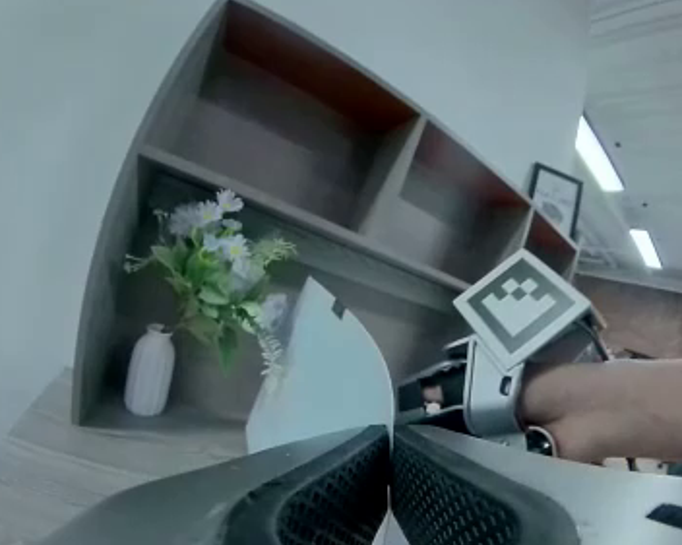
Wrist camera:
From where the picture was taken, the spot at [415, 229] is about 22.4 inches away.
Seen from the camera, the spot at [564, 194] lies at a depth of 25.5 inches.
Straight-line distance, the spot at [440, 412] to the spot at [338, 268]: 14.0 inches.
The camera is separated from the spot at [533, 299] by 6.1 inches.
Looking at the spot at [338, 268] and the spot at [440, 412], the camera sits closer to the spot at [440, 412].
Of the spot at [270, 241] and the spot at [415, 94], the camera is farther from the spot at [415, 94].
Measured point to point, the spot at [564, 194] and the spot at [415, 94] are 19.6 inches apart.
